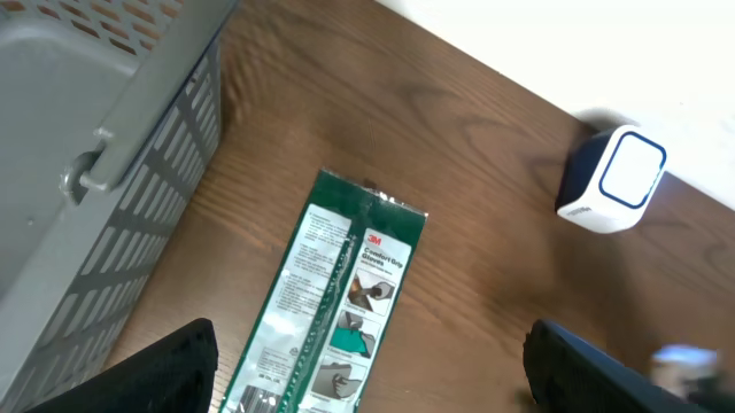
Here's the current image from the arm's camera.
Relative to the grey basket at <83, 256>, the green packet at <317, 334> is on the right in the image.
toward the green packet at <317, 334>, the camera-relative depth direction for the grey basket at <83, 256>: farther
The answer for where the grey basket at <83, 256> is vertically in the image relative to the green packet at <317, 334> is up.
